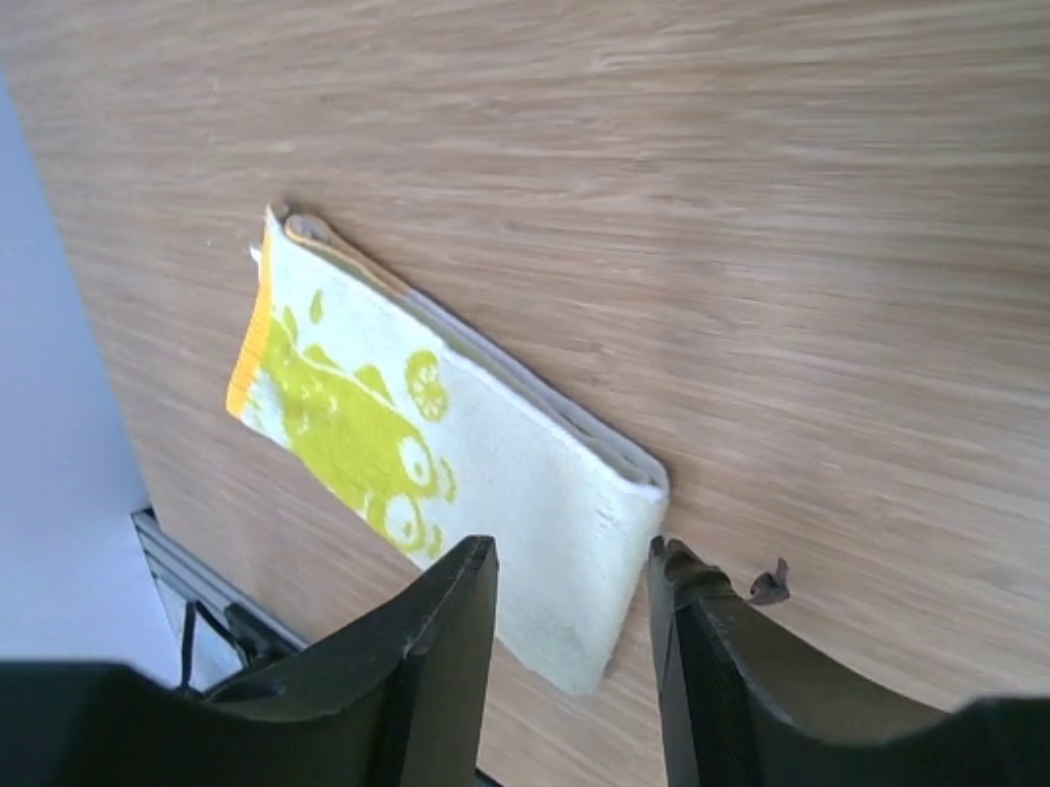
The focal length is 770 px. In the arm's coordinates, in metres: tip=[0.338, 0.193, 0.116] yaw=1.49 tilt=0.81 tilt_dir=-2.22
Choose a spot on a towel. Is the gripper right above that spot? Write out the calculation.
Towel: at (422, 425)
Going straight down, the gripper lands at: (818, 395)
Offset right in the picture ≈ -0.171 m
Offset up in the picture ≈ -0.060 m
Picture right, in the arm's axes = (cos(yaw), sin(yaw)) = (cos(1.49), sin(1.49)) = (0.081, 0.997)
Picture up, in the arm's axes = (-sin(yaw), cos(yaw)) = (-0.997, 0.081)
Move = offset right × picture right + offset up × picture up = -0.171 × (0.081, 0.997) + (-0.060) × (-0.997, 0.081) = (0.046, -0.175) m
Goal = tip + move = (0.338, 0.193) + (0.046, -0.175) = (0.384, 0.018) m
Length of the move = √(0.046² + (-0.175)²) = 0.181 m
Lined up (within 0.02 m)? 0.181 ≥ 0.02, so no
